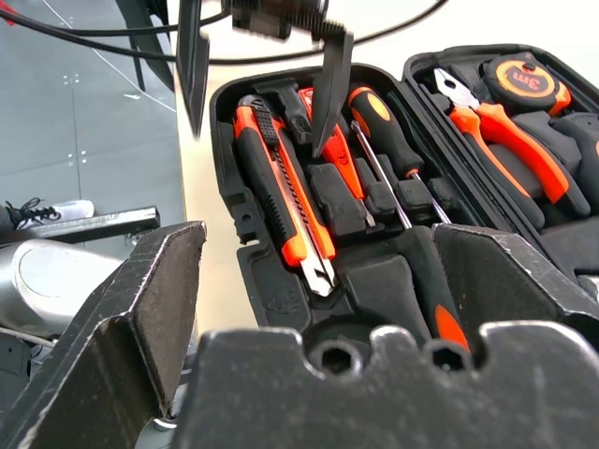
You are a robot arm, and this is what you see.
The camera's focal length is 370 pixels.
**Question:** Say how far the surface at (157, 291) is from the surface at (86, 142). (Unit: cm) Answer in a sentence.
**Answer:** distance from the surface at (157, 291) to the surface at (86, 142) is roughly 139.8 centimetres

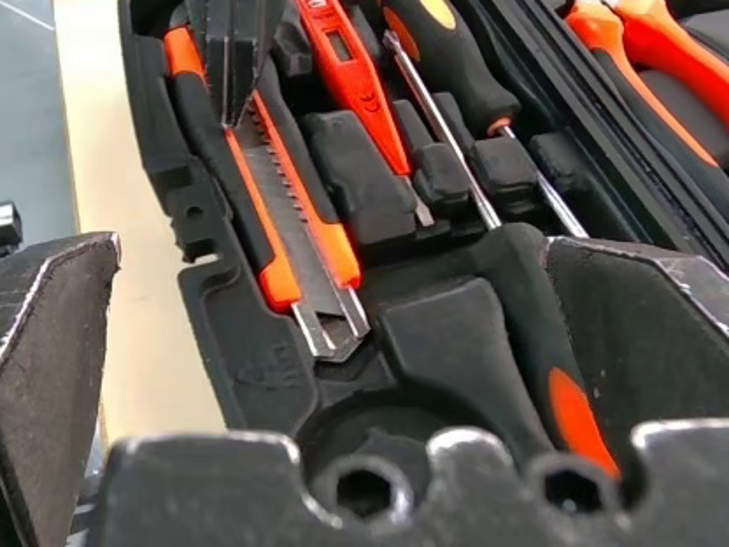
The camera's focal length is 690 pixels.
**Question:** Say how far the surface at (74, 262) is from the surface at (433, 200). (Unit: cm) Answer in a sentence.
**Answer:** distance from the surface at (74, 262) to the surface at (433, 200) is roughly 14.7 centimetres

